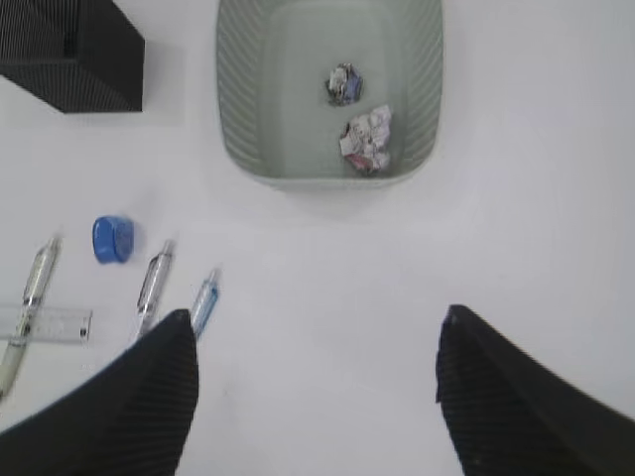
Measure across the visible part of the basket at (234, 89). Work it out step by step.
Physical size ≈ 15.7 cm
Edges: (217, 93), (442, 93)
Size in the image = 442 - 217 = 225 px
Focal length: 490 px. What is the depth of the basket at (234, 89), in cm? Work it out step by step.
Depth = focal length × physical size / size in the image = 490 × 15.7 / 225 = 34.2 cm
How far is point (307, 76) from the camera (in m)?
0.431
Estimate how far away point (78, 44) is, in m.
0.335
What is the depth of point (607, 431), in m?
0.068
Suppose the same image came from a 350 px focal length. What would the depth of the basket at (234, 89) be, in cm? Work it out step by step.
Depth = focal length × physical size / size in the image = 350 × 15.7 / 225 = 24.4 cm
